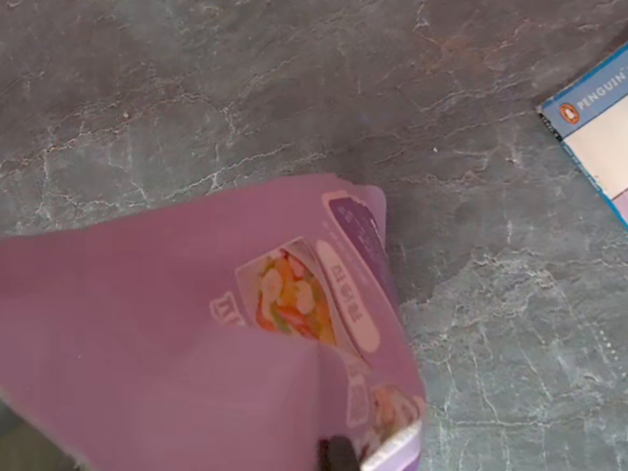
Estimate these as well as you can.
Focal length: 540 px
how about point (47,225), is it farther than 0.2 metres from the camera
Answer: yes
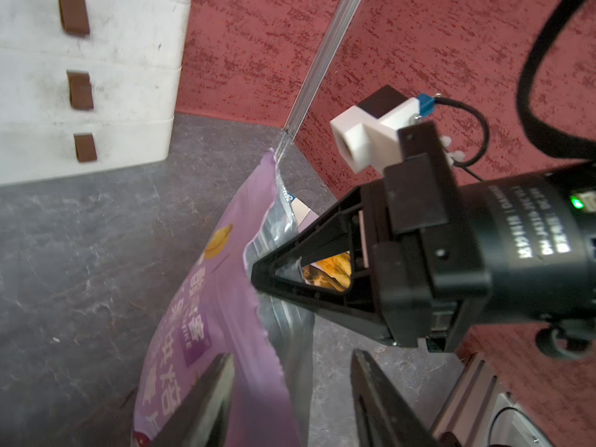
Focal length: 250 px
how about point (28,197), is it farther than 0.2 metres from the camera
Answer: yes
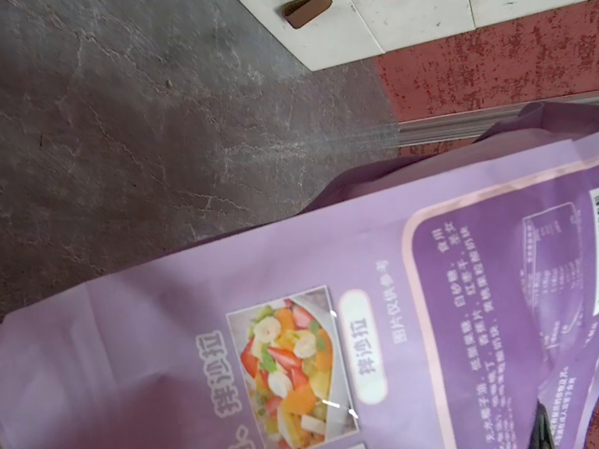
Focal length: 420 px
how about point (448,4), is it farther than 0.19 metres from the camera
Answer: yes
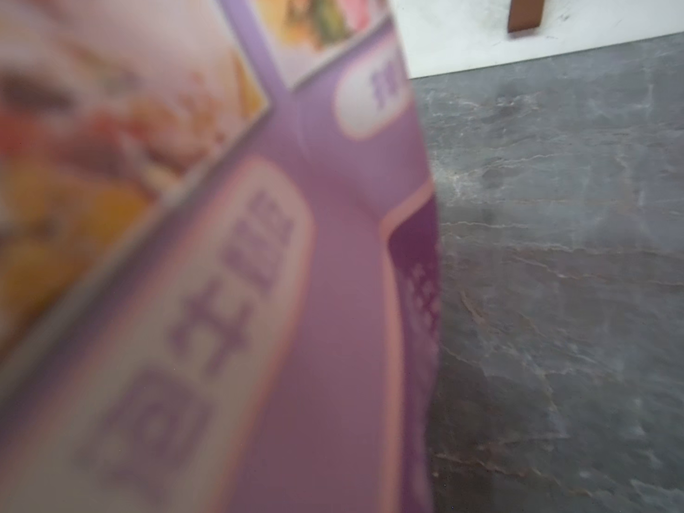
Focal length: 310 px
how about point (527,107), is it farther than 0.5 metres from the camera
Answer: no
